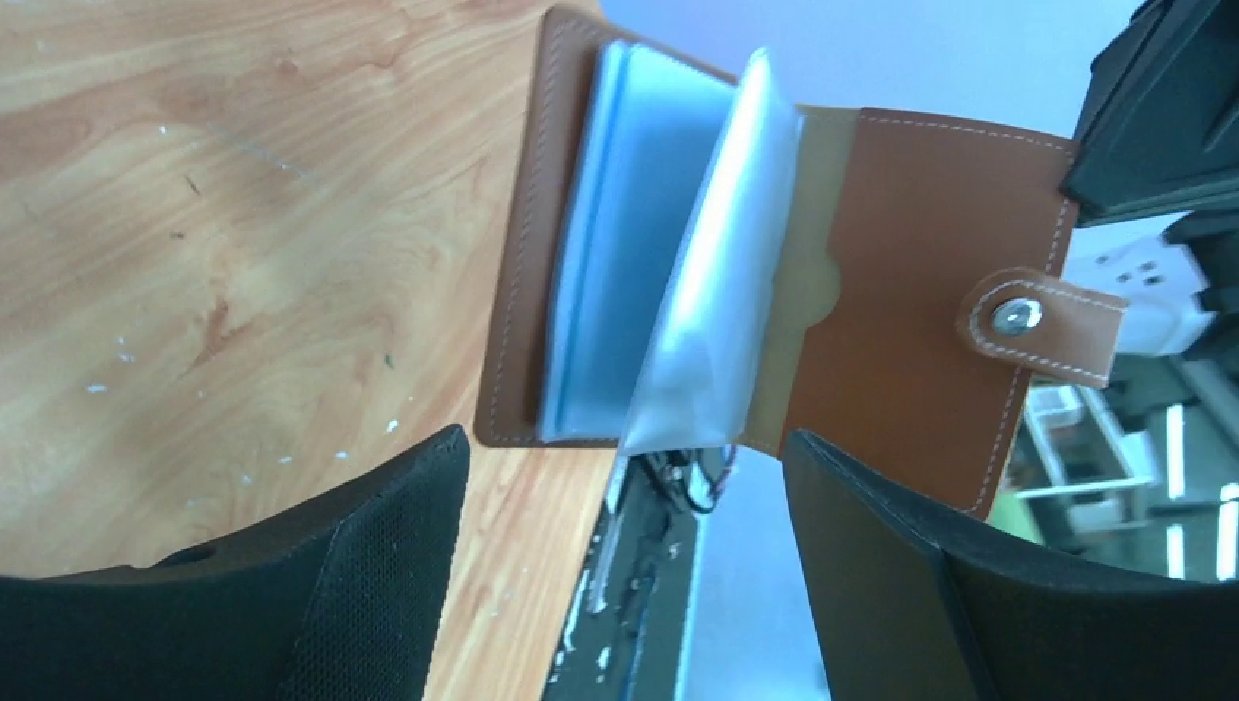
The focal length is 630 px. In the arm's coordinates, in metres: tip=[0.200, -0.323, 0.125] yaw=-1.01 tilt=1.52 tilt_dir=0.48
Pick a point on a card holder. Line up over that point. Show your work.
Card holder: at (889, 365)
Where the gripper would land: (572, 449)
Error right in the picture ~ 0.043 m
Error up in the picture ~ 0.026 m
Picture right, in the arm's axes = (cos(yaw), sin(yaw)) = (cos(-1.01), sin(-1.01)) = (0.532, -0.847)
Picture up, in the arm's axes = (-sin(yaw), cos(yaw)) = (0.847, 0.532)
Move = error right * picture right + error up * picture up = 0.043 * (0.532, -0.847) + 0.026 * (0.847, 0.532) = (0.045, -0.023) m
New position = tip + move = (0.200, -0.323) + (0.045, -0.023) = (0.245, -0.346) m
Distance to move = sqrt(0.045**2 + (-0.023)**2) = 0.051 m
Lined up before moving (within 0.02 m)? 0.051 >= 0.02, so no
